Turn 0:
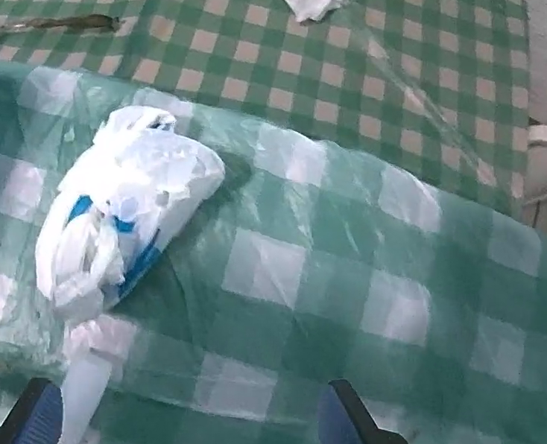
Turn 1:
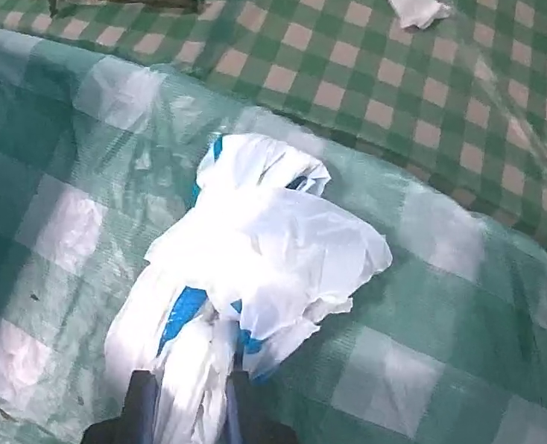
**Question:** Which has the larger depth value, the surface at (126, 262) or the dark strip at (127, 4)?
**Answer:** the dark strip at (127, 4)

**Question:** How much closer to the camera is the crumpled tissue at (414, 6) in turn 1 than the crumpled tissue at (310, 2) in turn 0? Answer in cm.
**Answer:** 8.2 centimeters

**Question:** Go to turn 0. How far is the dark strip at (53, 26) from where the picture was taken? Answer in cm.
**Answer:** roughly 60.2 centimeters

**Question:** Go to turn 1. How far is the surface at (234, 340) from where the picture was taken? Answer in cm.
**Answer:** roughly 12.0 centimeters

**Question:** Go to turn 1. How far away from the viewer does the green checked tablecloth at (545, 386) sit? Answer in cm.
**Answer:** roughly 14.9 centimeters

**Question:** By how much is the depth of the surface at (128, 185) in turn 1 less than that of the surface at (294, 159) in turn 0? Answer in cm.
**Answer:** 6.1 centimeters

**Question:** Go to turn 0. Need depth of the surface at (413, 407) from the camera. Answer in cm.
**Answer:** roughly 20.7 centimeters

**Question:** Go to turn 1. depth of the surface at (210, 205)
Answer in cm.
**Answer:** roughly 13.9 centimeters

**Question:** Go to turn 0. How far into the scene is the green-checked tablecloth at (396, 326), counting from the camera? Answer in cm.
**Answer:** roughly 21.4 centimeters

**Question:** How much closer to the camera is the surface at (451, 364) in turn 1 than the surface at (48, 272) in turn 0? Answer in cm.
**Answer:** 2.4 centimeters

